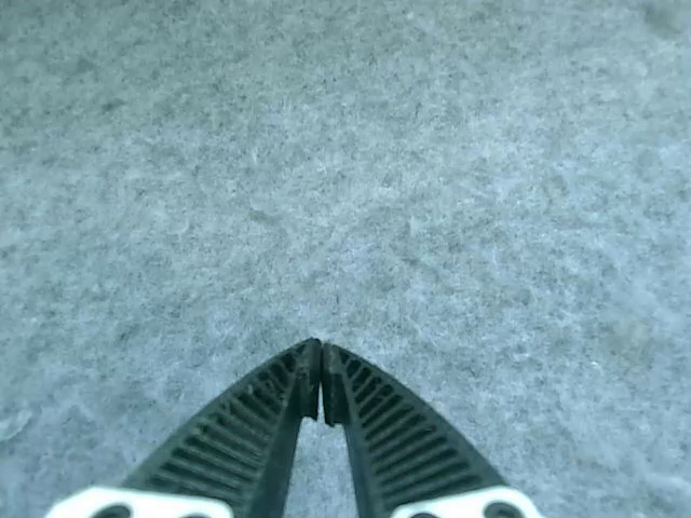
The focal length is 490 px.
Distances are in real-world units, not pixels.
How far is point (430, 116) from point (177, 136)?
102 mm

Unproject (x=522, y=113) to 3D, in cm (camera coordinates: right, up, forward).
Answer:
(6.3, 5.6, 18.7)

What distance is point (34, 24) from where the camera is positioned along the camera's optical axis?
0.228 metres

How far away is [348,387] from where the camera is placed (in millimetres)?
109

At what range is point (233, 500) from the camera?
0.077m

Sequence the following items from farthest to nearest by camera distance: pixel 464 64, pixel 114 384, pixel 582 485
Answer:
pixel 464 64
pixel 114 384
pixel 582 485

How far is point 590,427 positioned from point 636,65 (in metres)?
0.139

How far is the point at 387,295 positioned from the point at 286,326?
36 mm

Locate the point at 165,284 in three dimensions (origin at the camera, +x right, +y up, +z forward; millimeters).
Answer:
(-70, -9, 177)

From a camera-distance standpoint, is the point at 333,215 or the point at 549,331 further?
the point at 333,215

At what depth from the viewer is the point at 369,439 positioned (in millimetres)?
93

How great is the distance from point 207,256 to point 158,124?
0.065m

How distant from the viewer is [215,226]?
183mm

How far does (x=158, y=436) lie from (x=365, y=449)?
0.100m

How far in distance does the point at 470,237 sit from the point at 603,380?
0.203 feet

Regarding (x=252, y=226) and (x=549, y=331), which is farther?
(x=252, y=226)

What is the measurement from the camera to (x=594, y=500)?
142mm

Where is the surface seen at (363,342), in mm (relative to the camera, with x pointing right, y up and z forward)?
(2, -28, 164)

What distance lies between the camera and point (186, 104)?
0.667ft

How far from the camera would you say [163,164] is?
195 millimetres

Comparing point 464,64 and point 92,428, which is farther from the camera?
point 464,64

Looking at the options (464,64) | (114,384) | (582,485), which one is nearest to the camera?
(582,485)

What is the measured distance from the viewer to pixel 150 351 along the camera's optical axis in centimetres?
17.0
